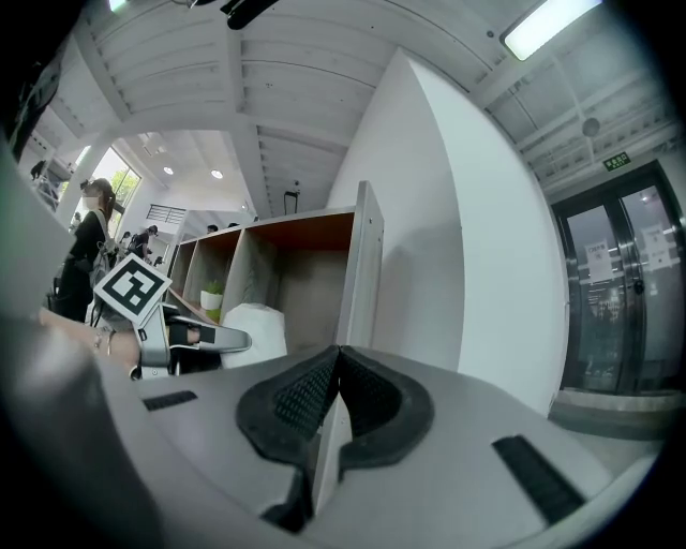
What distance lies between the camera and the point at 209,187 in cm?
411.5

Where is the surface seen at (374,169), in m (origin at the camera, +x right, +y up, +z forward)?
(0.134, 0.409, 0.601)

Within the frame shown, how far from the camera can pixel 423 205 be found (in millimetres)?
281

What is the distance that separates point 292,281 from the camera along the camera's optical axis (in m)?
0.382

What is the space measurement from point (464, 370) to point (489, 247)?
0.527 ft

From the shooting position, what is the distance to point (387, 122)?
0.544 metres

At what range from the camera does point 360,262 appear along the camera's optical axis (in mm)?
189

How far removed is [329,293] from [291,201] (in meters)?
2.355

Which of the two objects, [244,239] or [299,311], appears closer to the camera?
[244,239]

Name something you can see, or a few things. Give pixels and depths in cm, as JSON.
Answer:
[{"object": "shelf", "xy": [360, 269], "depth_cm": 19.0}]

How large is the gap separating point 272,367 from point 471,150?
1.306 feet

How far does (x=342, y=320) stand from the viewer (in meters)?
0.169

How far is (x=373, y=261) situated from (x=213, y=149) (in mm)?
5629

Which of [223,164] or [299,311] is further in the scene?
[223,164]

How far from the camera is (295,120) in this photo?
120.1cm

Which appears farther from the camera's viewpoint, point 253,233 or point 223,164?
point 223,164

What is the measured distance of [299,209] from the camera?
10.240 ft

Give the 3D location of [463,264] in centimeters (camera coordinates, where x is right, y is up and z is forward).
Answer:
(15.9, 0.6, 18.4)
